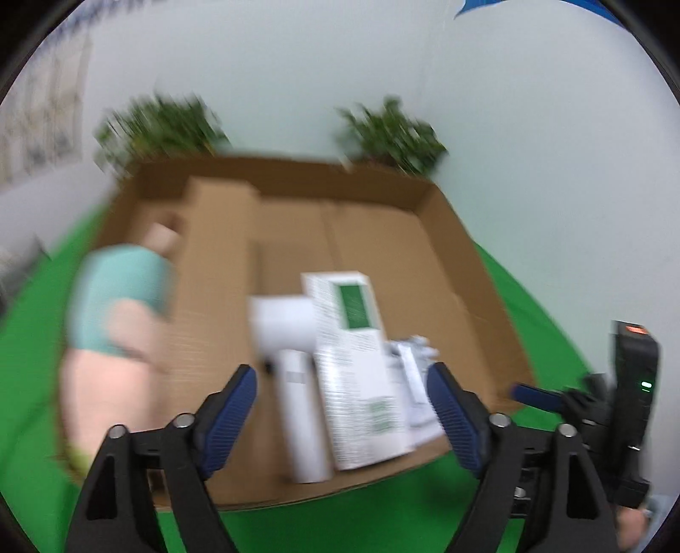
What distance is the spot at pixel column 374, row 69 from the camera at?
90.1 centimetres

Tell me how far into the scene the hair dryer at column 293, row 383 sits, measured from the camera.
19.9 centimetres

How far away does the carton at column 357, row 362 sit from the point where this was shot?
22.5 centimetres

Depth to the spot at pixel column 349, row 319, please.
24.4 centimetres

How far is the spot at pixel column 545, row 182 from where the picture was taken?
56.1 centimetres

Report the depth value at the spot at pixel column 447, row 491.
20.6 centimetres

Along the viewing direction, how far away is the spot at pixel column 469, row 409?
7.3 centimetres

